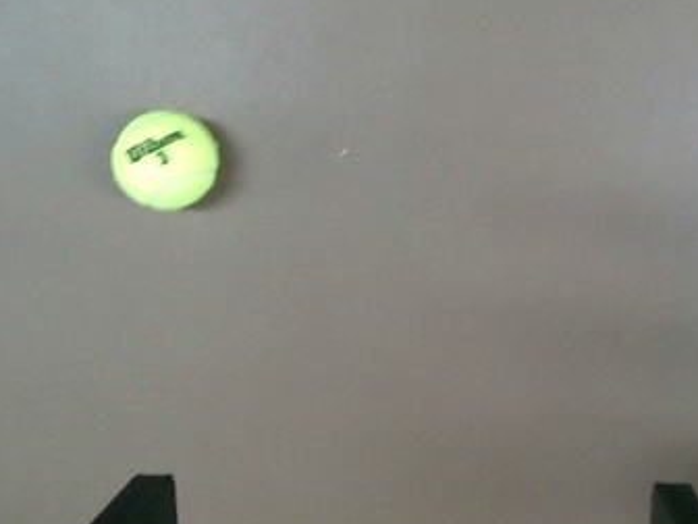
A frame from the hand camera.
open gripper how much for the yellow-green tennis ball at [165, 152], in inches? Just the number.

2.7

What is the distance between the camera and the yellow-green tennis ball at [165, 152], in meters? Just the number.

0.534

